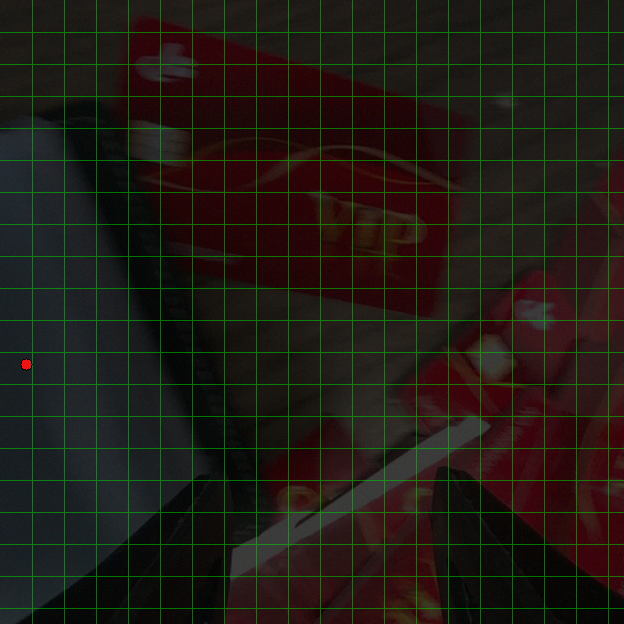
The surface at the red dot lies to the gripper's left.
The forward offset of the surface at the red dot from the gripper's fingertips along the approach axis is 1.3 cm.
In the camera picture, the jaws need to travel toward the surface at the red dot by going up.
